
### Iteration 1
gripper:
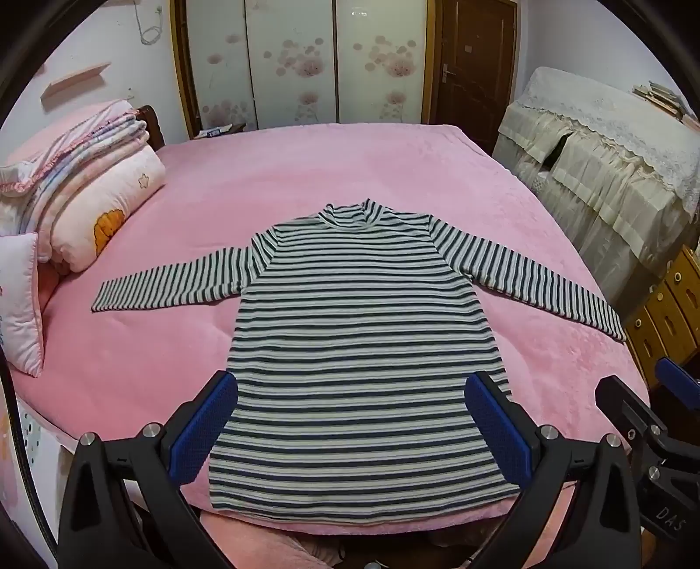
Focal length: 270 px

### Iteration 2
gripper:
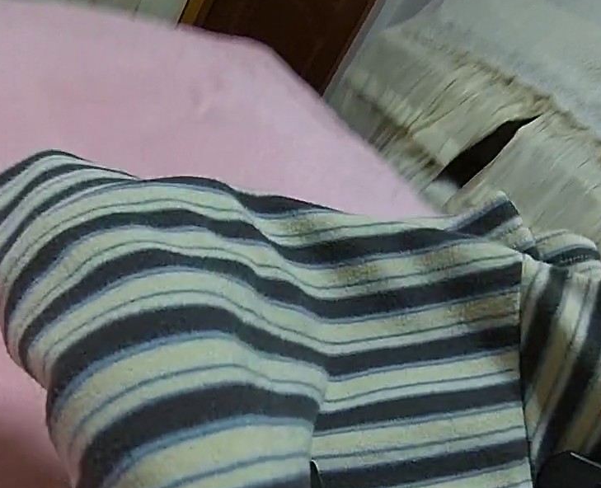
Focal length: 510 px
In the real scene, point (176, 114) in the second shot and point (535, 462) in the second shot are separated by 69 centimetres, point to point.
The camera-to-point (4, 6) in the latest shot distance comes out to 92 centimetres.
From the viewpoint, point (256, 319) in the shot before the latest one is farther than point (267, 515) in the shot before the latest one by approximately 19 centimetres.
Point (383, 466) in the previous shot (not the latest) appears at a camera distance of 28 centimetres.
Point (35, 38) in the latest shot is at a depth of 80 centimetres.
